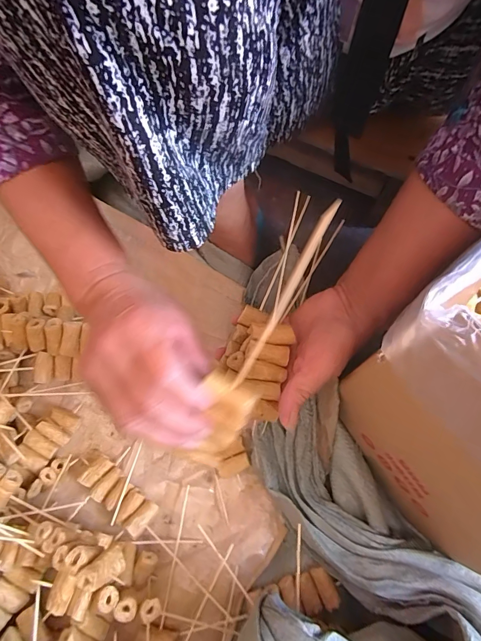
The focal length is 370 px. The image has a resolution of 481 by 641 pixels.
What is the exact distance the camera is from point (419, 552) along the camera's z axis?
361 millimetres

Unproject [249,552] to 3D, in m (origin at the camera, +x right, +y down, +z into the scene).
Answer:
(0.010, 0.253, 0.402)

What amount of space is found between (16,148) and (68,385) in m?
0.30

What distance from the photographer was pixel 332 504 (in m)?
0.39

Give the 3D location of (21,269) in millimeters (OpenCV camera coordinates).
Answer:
(-314, -73, 528)

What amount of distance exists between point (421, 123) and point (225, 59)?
418mm

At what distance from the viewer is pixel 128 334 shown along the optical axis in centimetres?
22.3

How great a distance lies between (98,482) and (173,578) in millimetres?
131

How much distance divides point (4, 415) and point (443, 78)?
52.5 cm

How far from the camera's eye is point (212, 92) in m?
0.17

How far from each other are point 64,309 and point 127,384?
0.30m

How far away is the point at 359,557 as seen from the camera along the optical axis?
35.8 centimetres

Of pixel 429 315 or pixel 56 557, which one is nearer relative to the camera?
pixel 429 315

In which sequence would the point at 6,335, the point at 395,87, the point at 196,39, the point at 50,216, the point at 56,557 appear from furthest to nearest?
the point at 6,335 → the point at 395,87 → the point at 56,557 → the point at 50,216 → the point at 196,39

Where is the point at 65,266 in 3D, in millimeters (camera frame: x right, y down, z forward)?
(-132, -40, 278)

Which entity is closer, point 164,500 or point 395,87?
point 395,87

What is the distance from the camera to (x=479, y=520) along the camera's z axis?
0.25 metres

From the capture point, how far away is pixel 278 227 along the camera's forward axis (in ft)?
1.87

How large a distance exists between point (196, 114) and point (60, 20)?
0.219ft

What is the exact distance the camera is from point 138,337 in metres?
0.22

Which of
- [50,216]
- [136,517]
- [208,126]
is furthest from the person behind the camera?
[136,517]

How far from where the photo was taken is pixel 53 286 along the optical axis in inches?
20.78

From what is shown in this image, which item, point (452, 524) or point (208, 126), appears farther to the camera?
point (452, 524)
